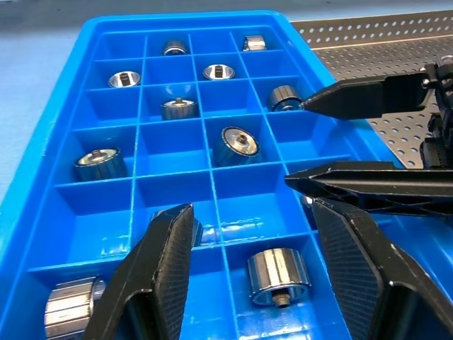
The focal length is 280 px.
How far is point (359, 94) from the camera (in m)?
0.18
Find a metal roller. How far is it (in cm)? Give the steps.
Location: (277, 272)
Edges: (276, 249), (282, 307)
Size in the image = sqrt((282 - 276)**2 + (307 - 249)**2) = 58 px
Actual size ~ 3.3 cm
Distance from the camera = focal length * actual size / size in the image = 280 * 3.3 / 58 = 15.9 cm
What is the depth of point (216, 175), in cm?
19.1
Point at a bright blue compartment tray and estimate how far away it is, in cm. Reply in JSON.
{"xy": [66, 229], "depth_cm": 17.7}
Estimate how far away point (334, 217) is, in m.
0.09
